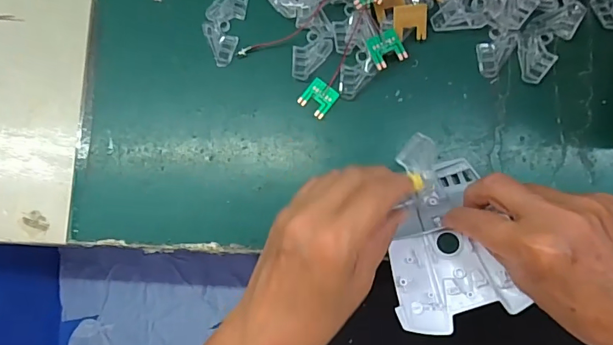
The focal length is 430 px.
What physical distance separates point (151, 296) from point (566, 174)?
0.662 meters

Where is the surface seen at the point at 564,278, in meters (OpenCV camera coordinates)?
(0.134, 0.055, 0.225)

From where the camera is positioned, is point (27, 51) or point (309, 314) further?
point (27, 51)

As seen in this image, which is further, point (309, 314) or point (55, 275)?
point (55, 275)

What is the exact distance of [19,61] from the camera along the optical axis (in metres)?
0.382

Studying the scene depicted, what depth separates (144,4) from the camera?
0.374 meters

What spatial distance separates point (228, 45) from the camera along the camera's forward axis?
357mm

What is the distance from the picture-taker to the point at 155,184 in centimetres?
35.5

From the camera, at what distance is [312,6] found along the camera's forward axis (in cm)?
34.2

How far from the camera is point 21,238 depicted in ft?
1.193

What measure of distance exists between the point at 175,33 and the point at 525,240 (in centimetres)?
31.1

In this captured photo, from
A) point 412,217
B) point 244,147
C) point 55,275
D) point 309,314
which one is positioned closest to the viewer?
point 309,314

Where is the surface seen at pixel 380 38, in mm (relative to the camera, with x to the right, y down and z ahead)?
(56, -102, 326)

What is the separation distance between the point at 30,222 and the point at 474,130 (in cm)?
36.8

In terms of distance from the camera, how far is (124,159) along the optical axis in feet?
1.186

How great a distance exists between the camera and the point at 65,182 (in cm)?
36.5

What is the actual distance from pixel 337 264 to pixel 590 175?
21.1cm

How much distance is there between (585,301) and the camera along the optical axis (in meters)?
0.228

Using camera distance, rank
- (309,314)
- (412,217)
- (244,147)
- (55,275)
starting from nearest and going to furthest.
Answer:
(309,314) < (412,217) < (244,147) < (55,275)

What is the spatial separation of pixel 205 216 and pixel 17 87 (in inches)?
8.15

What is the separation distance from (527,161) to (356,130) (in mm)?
128

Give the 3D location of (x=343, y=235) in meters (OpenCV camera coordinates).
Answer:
(0.020, 0.034, 0.233)

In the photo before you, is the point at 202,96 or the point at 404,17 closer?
the point at 404,17
